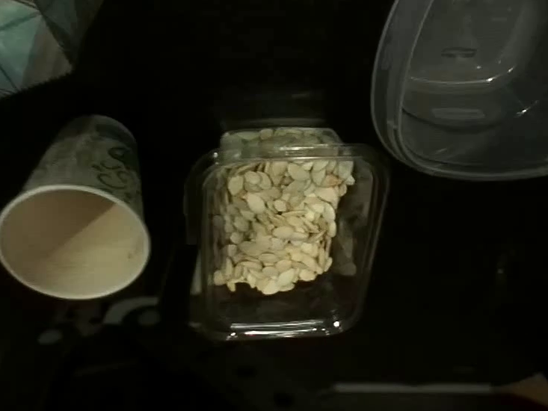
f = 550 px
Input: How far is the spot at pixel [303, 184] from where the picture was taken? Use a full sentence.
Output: From the lens, the spot at pixel [303, 184] is about 16.4 inches away.
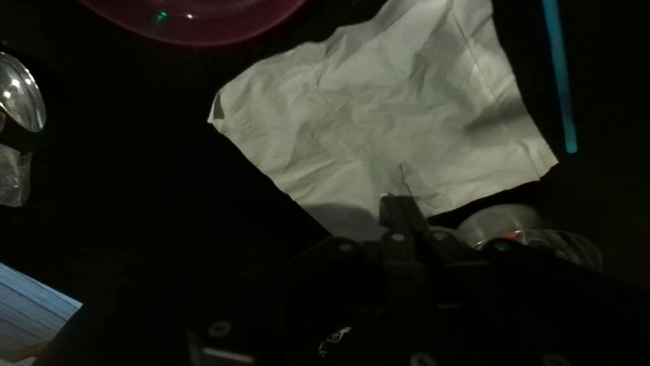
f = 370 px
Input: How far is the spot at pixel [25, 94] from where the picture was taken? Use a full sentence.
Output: From the lens, the spot at pixel [25, 94] is about 10.0 inches away.
